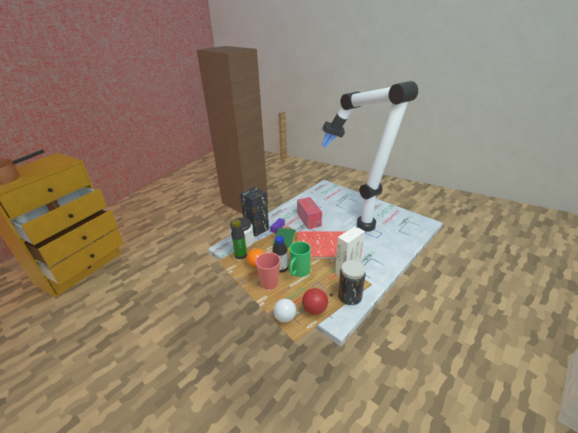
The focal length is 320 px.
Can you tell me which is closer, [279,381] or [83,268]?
[279,381]

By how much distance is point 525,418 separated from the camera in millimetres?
1503

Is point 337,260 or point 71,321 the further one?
point 71,321

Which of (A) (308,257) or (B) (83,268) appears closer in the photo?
(A) (308,257)

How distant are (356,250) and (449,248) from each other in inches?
70.68

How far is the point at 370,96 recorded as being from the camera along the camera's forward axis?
1100 millimetres

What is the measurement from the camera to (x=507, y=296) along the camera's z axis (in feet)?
6.929

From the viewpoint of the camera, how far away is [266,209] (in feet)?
4.237

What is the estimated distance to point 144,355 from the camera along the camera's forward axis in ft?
5.982

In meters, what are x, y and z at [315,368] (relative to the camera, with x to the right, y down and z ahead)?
(0.142, 0.821, 1.733)

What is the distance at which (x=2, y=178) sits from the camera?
1.847 meters

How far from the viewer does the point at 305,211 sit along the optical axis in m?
1.320

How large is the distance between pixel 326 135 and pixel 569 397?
5.344ft

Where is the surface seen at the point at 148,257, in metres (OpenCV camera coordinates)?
(-1.105, 0.327, 2.525)

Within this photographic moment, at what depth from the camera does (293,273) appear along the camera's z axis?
1.084 meters

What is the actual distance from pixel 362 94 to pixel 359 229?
487 mm

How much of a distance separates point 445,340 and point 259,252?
137.0cm
